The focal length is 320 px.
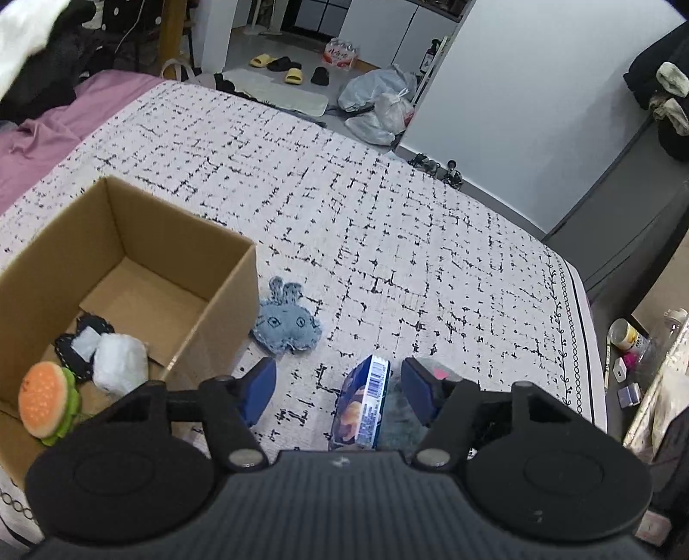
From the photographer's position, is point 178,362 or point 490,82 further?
point 490,82

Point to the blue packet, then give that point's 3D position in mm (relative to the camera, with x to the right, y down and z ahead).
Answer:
[364, 405], at (17, 80, 208)

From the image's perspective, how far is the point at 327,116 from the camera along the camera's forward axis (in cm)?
144.6

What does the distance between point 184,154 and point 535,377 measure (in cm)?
54.7

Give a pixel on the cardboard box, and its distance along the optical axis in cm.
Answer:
(181,241), 21.1 cm

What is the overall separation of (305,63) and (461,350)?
2296 mm

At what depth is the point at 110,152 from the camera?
331mm

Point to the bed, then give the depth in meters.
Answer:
(388, 206), 0.436 meters

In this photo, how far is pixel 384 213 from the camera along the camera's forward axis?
0.424 metres

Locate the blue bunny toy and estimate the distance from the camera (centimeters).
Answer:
[287, 321], 26.1 centimeters

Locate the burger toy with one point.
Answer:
(45, 399)

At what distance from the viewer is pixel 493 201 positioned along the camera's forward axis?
139.3cm

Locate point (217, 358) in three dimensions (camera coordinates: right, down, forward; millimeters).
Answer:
(-77, 44, 189)

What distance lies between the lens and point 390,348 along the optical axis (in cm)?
30.4

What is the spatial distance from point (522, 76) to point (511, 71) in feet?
0.170

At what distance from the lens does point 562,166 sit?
1.138 metres

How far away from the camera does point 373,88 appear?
53.17 inches

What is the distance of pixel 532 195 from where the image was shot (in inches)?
51.81

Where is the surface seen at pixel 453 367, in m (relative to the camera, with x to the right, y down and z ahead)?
(0.117, 0.082, 0.311)

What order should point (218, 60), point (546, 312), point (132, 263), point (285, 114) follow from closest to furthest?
point (132, 263)
point (546, 312)
point (285, 114)
point (218, 60)

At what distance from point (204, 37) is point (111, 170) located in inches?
56.00

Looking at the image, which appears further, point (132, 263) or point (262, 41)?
point (262, 41)
